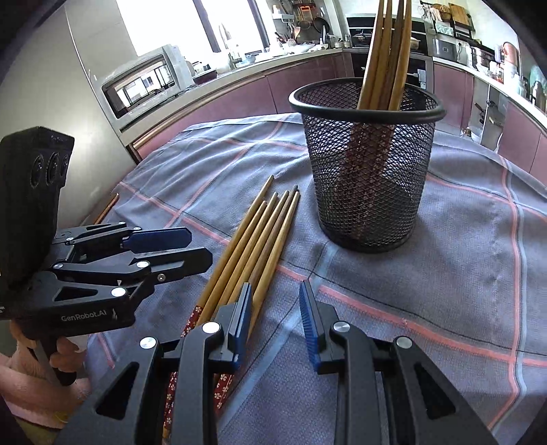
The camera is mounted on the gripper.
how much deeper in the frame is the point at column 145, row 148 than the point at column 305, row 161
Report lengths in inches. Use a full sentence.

With the point at column 305, row 161 set to zero depth, the point at column 145, row 148 sits at 11.9 inches.

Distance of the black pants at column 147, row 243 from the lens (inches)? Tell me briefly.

I don't see any black pants in this image.

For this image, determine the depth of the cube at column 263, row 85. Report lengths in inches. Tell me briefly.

No cube in view, so I can't say.

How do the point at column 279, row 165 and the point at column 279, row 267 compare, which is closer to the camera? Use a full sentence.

The point at column 279, row 165 and the point at column 279, row 267 differ in depth, and the closer of them is the point at column 279, row 267.

